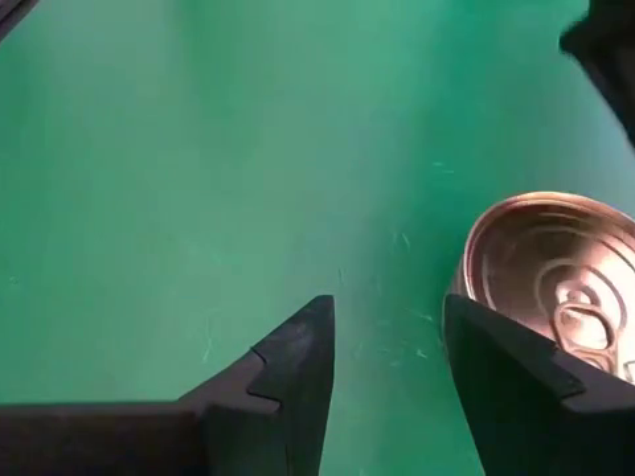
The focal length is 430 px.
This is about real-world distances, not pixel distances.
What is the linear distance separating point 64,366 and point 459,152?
217 millimetres

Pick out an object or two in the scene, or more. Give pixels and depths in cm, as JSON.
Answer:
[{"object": "can", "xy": [580, 298], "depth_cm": 15.1}]

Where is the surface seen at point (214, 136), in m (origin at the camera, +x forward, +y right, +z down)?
(0.241, -0.055, -0.055)

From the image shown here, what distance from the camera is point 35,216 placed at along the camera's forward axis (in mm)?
206

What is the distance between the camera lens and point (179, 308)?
18.2 centimetres

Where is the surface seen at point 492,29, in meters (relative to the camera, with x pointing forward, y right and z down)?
(0.327, 0.139, -0.165)

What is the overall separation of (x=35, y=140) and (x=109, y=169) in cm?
4.5

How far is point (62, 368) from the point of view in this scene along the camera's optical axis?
0.547ft

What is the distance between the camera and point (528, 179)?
9.27 inches

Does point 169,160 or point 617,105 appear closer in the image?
point 617,105

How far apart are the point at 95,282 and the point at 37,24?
208 mm

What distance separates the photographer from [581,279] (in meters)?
0.155

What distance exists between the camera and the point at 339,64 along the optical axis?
0.943 ft

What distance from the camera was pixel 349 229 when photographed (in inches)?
8.23

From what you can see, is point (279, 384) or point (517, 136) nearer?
point (279, 384)

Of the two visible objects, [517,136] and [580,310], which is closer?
[580,310]

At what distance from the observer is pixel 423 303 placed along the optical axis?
188mm

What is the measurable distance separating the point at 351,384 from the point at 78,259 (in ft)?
0.420
